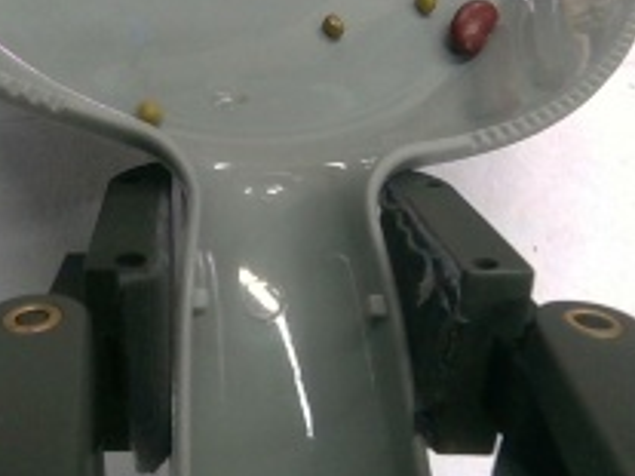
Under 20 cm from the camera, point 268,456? Yes.
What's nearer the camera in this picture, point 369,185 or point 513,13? Pretty sure it's point 369,185.
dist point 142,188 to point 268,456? About 4.3 cm apart.
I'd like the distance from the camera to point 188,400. I'd say 8.0 cm.
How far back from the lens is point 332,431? Maybe 8.2 cm.
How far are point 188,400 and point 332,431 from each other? The distance is about 1.8 cm.
